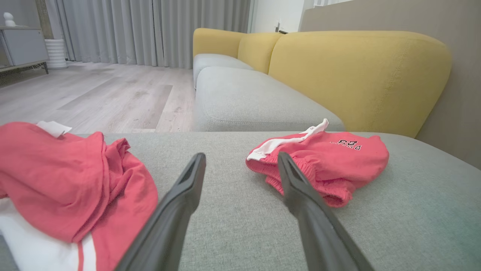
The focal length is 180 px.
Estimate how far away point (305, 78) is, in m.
1.067
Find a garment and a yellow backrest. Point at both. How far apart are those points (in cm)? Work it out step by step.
Garment: pixel (341, 159), depth: about 26.5 cm
Yellow backrest: pixel (373, 73), depth: about 66.3 cm
Offset in the image plane: about 44.3 cm
Depth offset = 66.3 - 26.5 = 39.8 cm
Distance = sqrt(offset in the image plane^2 + depth offset^2) = sqrt(44.3^2 + 39.8^2) = 59.6 cm
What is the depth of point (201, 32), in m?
2.476
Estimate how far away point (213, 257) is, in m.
0.166
